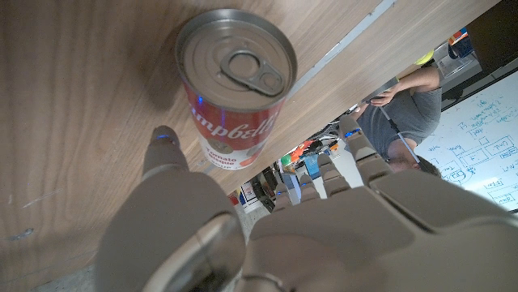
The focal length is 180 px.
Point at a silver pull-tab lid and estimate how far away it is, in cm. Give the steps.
Location: (245, 67)
Edge pixels: (224, 57), (283, 86)
Size in pixels = sqrt((283 - 224)**2 + (86 - 57)**2) = 66 px
Actual size ~ 3.6 cm
Depth = focal length * actual size / size in pixels = 180 * 3.6 / 66 = 9.8 cm
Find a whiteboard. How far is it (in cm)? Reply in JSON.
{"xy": [470, 148], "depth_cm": 136.0}
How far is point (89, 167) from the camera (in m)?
0.179
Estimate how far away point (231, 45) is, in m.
0.106
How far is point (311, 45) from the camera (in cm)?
17.6
